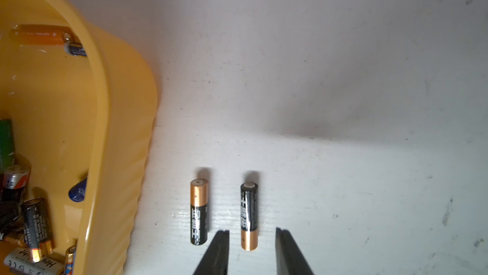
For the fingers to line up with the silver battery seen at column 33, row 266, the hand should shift 7.4 inches to the left.
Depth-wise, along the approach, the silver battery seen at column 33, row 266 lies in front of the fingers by 1.4 inches.
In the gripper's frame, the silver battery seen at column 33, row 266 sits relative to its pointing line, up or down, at 3.3 inches down.
